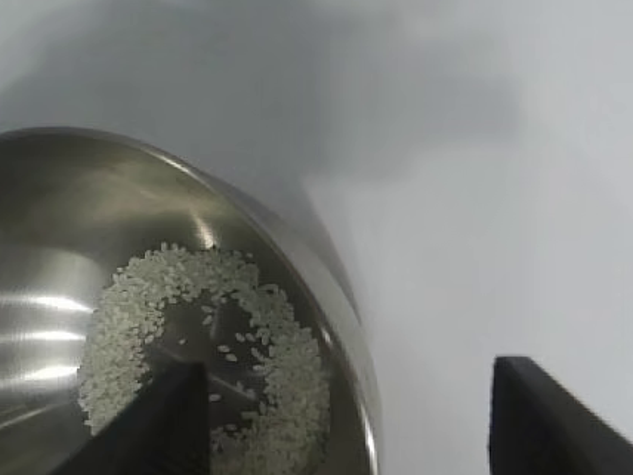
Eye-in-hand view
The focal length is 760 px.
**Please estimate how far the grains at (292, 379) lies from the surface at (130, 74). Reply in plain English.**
~14.2 centimetres

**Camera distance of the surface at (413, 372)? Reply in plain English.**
That's 29.0 centimetres.

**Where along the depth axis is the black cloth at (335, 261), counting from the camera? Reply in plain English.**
The camera can't see the black cloth from here.

